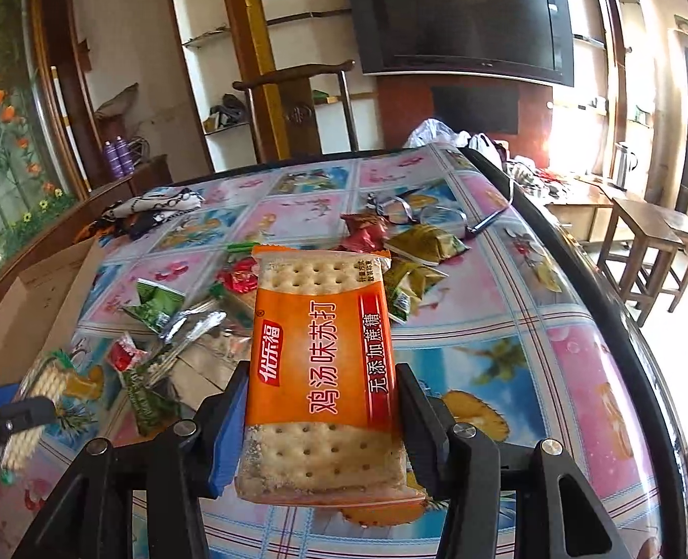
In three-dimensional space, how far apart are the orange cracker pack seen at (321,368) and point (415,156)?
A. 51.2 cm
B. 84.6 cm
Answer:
A. 51.2 cm
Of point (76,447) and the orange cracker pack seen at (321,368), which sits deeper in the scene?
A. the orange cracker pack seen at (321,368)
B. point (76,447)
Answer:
B. point (76,447)
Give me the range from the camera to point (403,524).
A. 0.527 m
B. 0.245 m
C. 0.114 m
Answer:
C. 0.114 m
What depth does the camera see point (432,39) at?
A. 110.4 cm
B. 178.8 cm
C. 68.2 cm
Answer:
A. 110.4 cm
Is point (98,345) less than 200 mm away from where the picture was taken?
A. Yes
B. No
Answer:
B. No
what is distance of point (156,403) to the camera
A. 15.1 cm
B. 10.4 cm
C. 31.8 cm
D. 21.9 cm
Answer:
A. 15.1 cm
